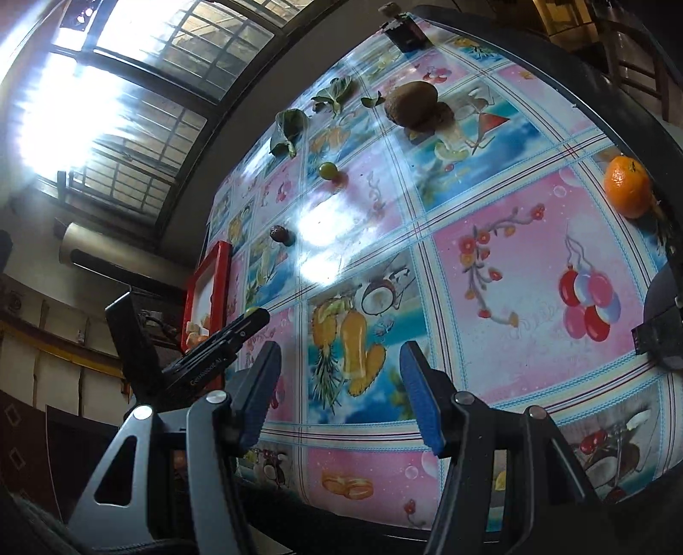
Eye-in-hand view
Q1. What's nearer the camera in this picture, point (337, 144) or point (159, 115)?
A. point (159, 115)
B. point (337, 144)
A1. B. point (337, 144)

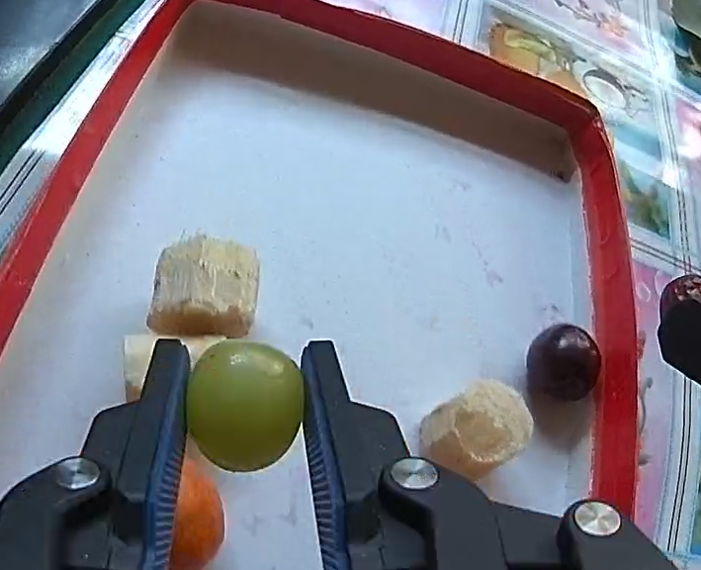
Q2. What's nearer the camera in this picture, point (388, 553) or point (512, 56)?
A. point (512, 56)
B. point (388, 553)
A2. B. point (388, 553)

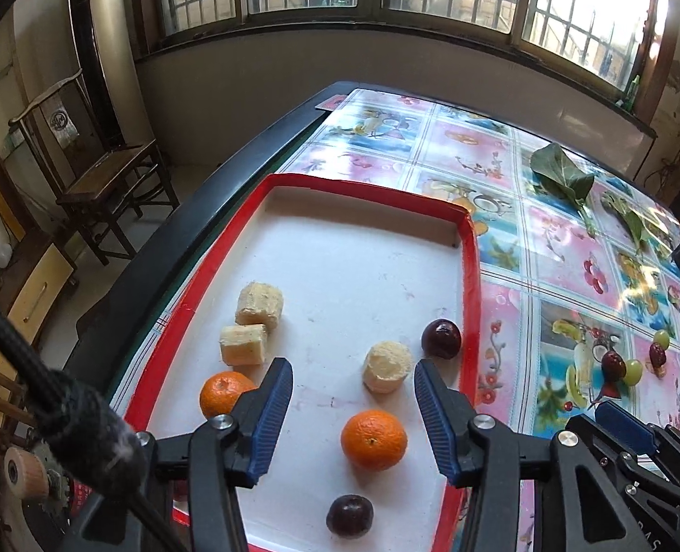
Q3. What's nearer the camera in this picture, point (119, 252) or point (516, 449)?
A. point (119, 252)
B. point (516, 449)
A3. B. point (516, 449)

